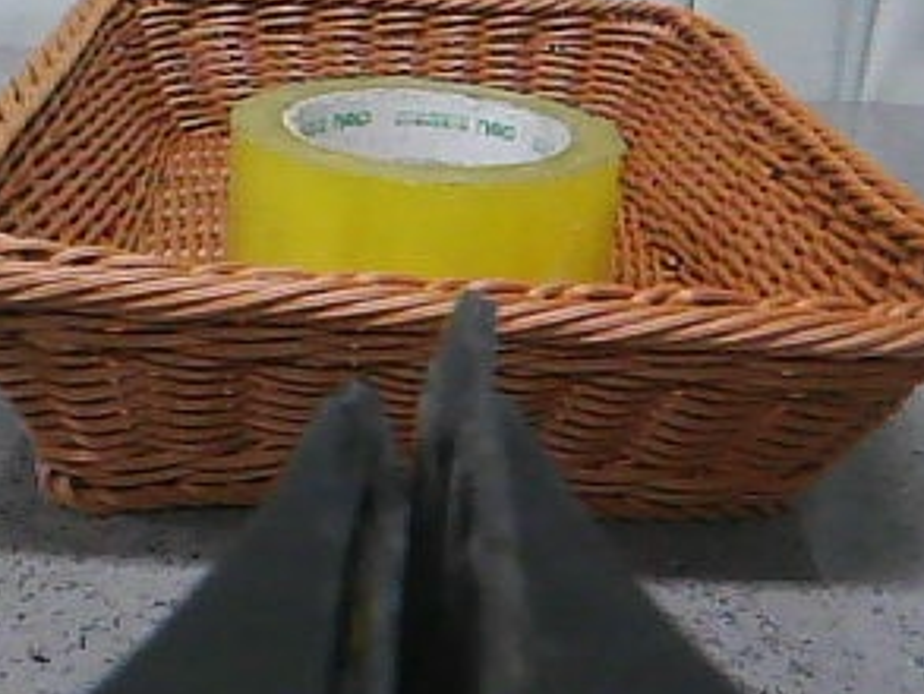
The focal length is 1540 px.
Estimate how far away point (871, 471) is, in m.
0.40
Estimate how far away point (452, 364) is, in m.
0.12
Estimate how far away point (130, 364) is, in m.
0.32
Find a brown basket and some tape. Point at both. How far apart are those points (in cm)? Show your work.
Brown basket: at (118, 367), depth ≈ 31.7 cm
Tape: at (405, 178), depth ≈ 38.5 cm
Offset in the image plane ≈ 6.9 cm
Depth offset = 38.5 - 31.7 = 6.8 cm
Distance = √(offset in the image plane² + depth offset²) = √(6.9² + 6.8²) = 9.7 cm
